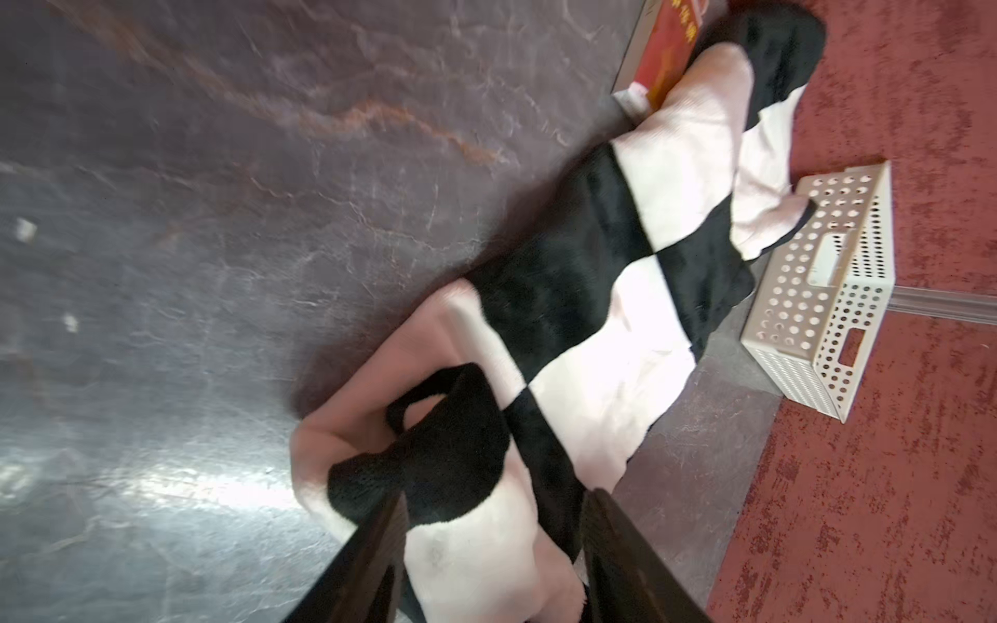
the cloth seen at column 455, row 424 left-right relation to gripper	left
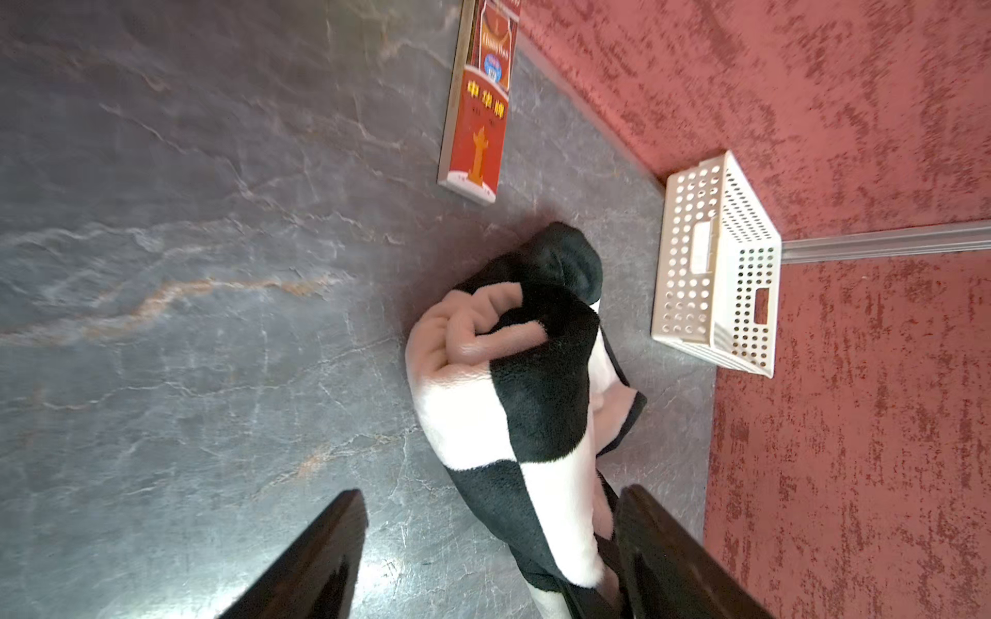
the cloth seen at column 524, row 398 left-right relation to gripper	right
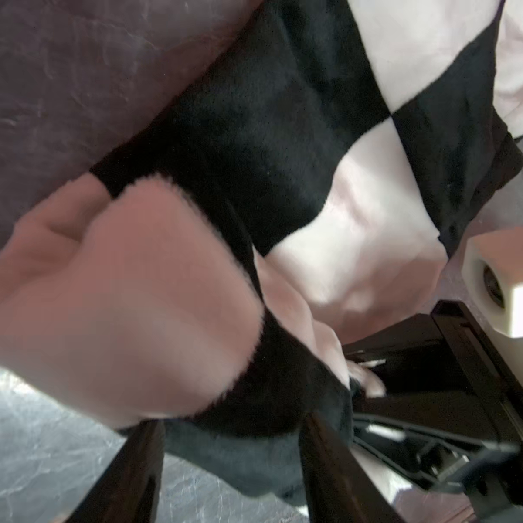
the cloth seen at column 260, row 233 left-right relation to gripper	right
